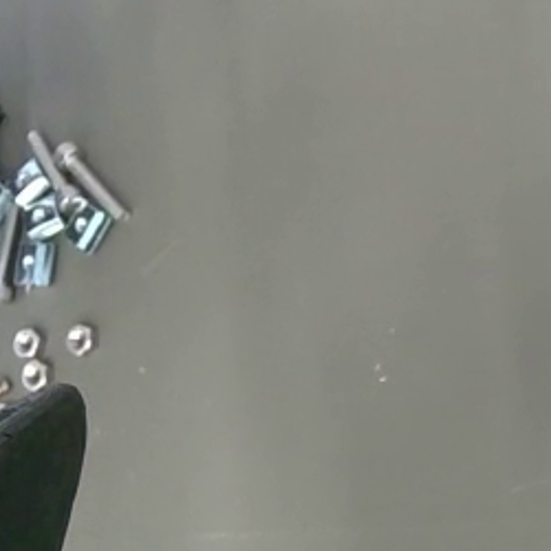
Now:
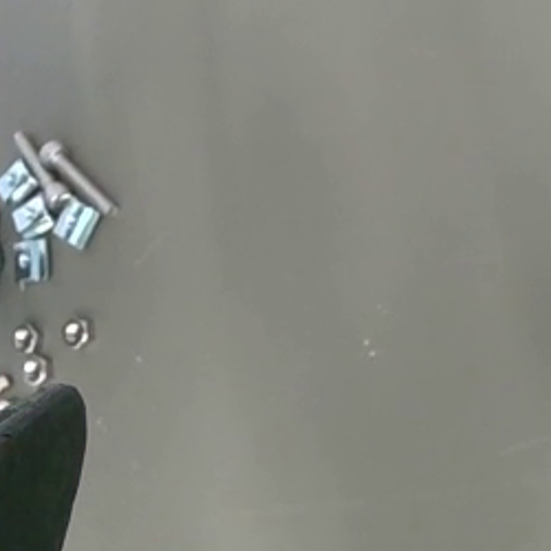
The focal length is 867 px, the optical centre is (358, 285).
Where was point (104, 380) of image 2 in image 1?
[107, 388]
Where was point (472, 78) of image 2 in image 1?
[498, 101]
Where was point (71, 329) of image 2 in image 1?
[75, 335]
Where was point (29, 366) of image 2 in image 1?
[29, 371]
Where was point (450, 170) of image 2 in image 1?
[470, 194]
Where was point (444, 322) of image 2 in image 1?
[456, 349]
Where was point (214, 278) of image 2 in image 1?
[224, 290]
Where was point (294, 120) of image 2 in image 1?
[313, 133]
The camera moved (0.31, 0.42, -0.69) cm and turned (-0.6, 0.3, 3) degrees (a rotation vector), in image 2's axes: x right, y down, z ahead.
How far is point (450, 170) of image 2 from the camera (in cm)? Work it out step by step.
Same point in image 1: (470, 194)
Lens distortion: small
With the camera's turn undone = (470, 194) rotated by (0.6, -0.3, -3) degrees = (460, 179)
Shift in x = 460 - 450 = 10 px
Pixels from centre = 460 - 358 = 102 px
Depth = (focal length · move right - pixels from centre · move ahead) / shift = (867 · 0.31 - 102 · (-0.69)) / 10 = (268.77 - (-70.38)) / 10 = 339.15 / 10 = 33.9 cm
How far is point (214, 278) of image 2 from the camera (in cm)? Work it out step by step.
Same point in image 1: (224, 290)
Lens distortion: small
With the camera's turn undone = (224, 290) rotated by (0.6, -0.3, -3) degrees = (220, 288)
Shift in y = 288 - 278 = 10 px
Pixels from centre = 288 - 285 = 3 px
Depth = (focal length · move down - pixels from centre · move ahead) / shift = (867 · 0.42 - 3 · (-0.69)) / 10 = (364.14 - (-2.07)) / 10 = 366.21 / 10 = 36.6 cm
